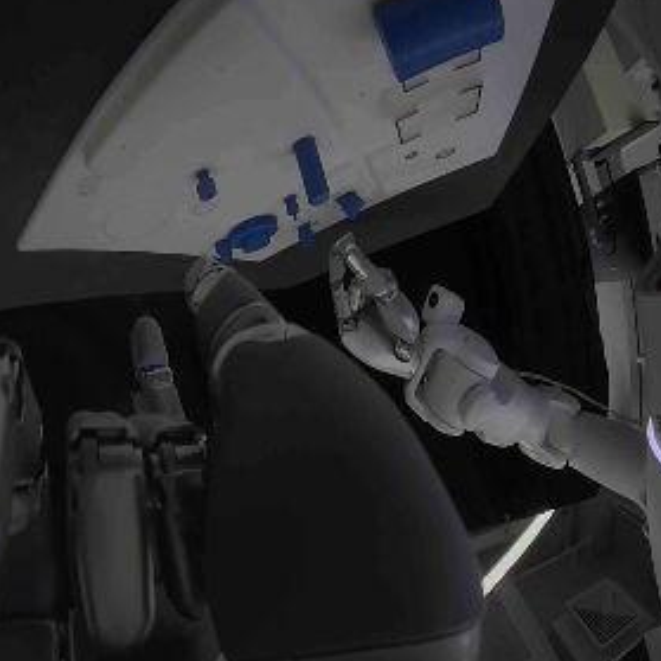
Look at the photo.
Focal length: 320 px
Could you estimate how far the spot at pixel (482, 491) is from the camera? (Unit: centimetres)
134.1

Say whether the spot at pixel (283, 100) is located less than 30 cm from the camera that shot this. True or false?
True

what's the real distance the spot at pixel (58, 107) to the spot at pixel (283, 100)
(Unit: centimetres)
12.4

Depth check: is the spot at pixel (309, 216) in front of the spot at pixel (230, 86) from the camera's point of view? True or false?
False

